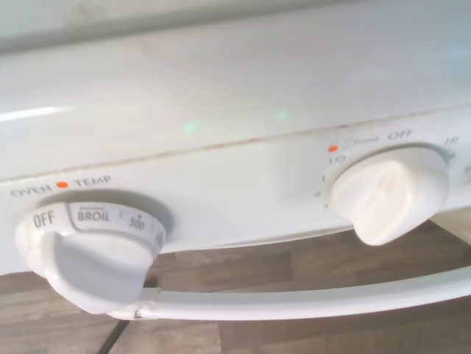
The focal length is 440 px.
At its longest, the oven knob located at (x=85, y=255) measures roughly 55 millimetres.
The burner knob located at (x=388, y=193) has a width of 50 millimetres.
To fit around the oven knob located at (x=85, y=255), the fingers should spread 39 millimetres.
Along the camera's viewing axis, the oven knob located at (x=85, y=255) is 174 millimetres out.
